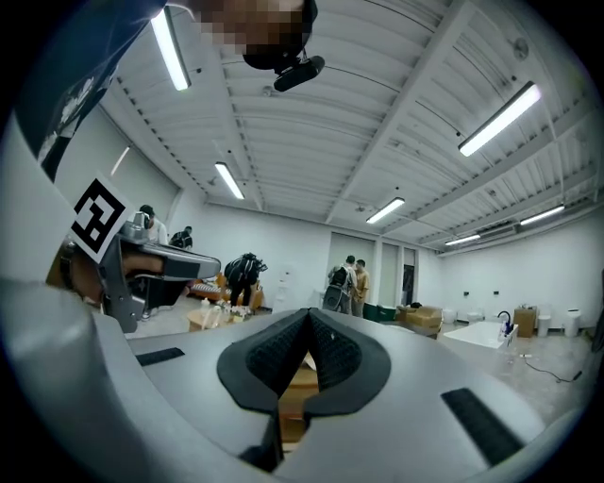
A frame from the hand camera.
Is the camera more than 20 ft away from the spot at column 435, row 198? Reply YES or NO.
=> NO
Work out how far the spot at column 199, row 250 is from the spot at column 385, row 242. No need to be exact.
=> 18 ft
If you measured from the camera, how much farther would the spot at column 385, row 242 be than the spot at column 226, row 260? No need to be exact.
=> 3 ft
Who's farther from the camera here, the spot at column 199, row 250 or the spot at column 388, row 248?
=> the spot at column 388, row 248
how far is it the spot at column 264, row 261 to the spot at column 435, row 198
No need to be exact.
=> 14 ft
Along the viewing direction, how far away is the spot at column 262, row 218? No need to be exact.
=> 13 ft
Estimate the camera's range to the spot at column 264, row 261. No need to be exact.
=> 12 ft
